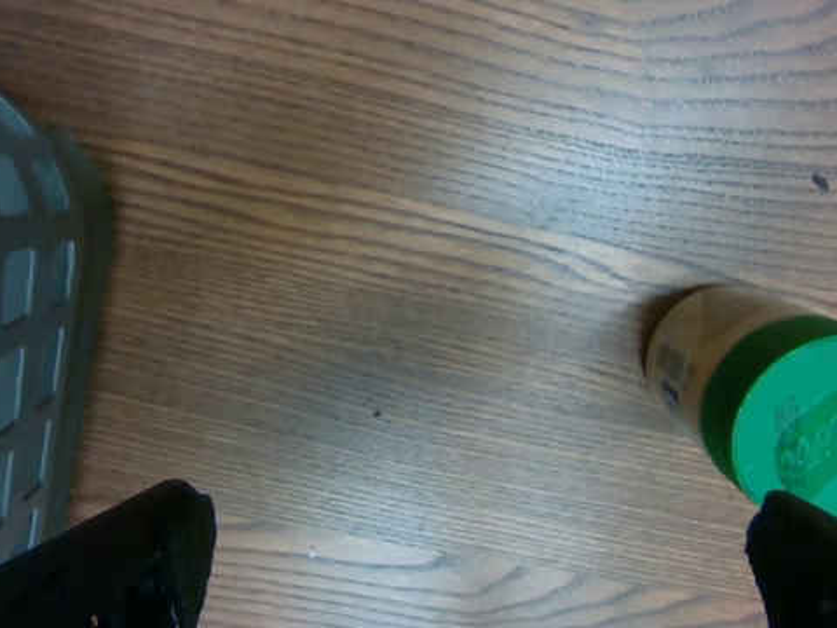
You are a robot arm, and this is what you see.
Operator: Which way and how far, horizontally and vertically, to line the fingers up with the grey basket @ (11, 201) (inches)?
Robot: 5.1 inches left, then 1.2 inches up
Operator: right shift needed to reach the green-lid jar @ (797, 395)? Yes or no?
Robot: yes
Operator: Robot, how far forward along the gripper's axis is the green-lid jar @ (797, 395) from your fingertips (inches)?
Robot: roughly 3.0 inches
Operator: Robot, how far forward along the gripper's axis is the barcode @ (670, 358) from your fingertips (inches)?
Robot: roughly 5.0 inches
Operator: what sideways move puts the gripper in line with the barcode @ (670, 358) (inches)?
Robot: 3.1 inches right
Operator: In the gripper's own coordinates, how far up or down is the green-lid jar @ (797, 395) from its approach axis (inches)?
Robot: 1.1 inches down
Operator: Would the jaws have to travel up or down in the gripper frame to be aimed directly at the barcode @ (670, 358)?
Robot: down
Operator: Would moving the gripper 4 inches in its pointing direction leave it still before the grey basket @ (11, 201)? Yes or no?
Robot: no
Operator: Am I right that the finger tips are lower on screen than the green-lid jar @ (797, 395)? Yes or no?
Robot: yes
